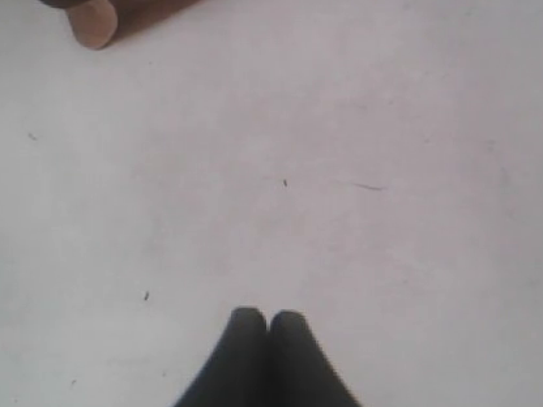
For this image, determine the depth of pixel (x=105, y=252). In inches, please.
around 8.5 in
What depth does the camera see pixel (x=276, y=210) at? In inches, please.
around 7.9 in
Depth estimate for pixel (x=521, y=97), please. In inches, please.
around 7.2 in
Distance, pixel (x=521, y=97) to pixel (x=279, y=258)? In inches, please.
around 3.4 in
What's the camera depth reading for pixel (x=279, y=258)? In inches, please.
around 7.9 in
